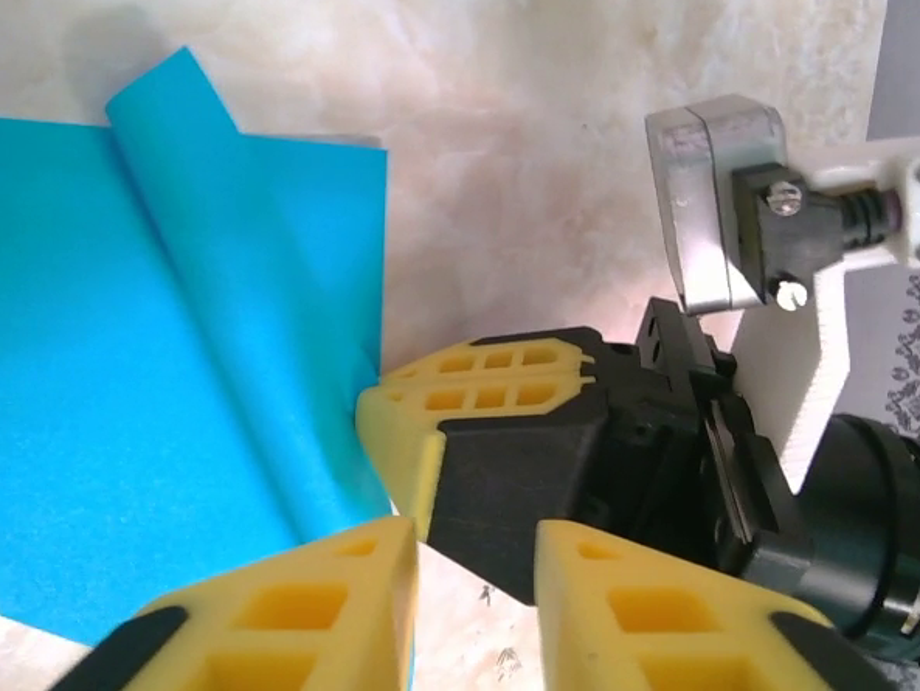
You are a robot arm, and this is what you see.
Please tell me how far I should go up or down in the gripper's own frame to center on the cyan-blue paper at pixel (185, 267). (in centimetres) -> Up: 2.4 centimetres.
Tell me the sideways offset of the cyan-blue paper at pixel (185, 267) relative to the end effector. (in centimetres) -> Left: 6.4 centimetres.
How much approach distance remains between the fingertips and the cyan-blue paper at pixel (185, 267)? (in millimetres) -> 55 millimetres.
